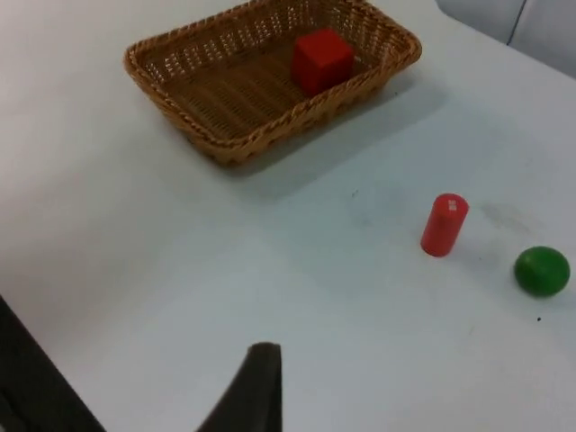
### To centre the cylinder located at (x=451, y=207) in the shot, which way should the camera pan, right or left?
right

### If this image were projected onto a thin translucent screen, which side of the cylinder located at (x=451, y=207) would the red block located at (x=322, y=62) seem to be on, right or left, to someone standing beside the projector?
left

